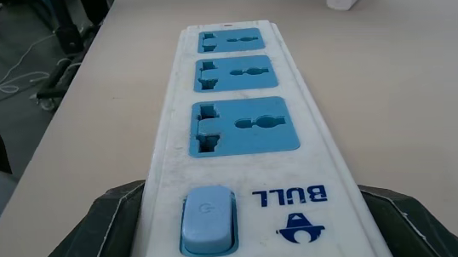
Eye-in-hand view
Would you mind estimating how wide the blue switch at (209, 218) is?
roughly 11 mm
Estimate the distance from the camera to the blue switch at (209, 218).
Roughly 69 mm.
